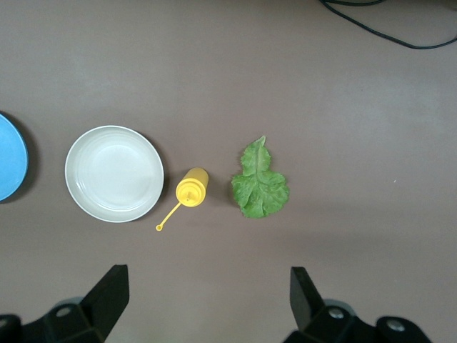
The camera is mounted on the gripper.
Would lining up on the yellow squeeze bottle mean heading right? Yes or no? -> no
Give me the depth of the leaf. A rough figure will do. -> ~58 cm
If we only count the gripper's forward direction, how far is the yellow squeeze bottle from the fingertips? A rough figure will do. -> ~27 cm
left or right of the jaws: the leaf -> right
